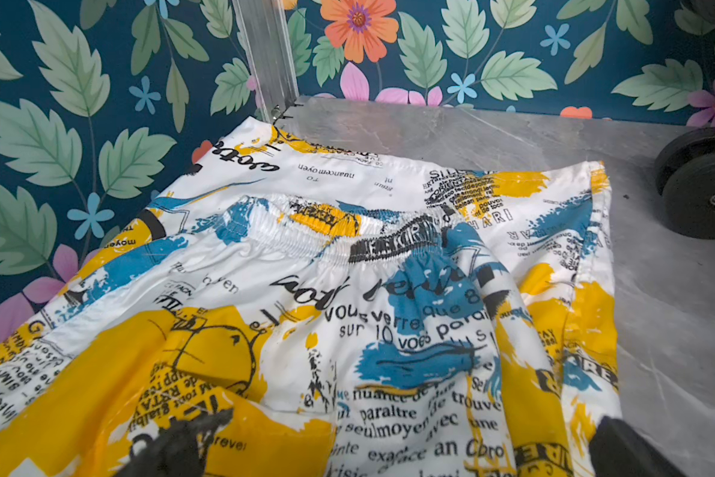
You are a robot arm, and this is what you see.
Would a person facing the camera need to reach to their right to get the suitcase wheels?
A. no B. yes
A.
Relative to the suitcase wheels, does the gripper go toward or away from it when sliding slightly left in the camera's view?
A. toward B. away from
B.
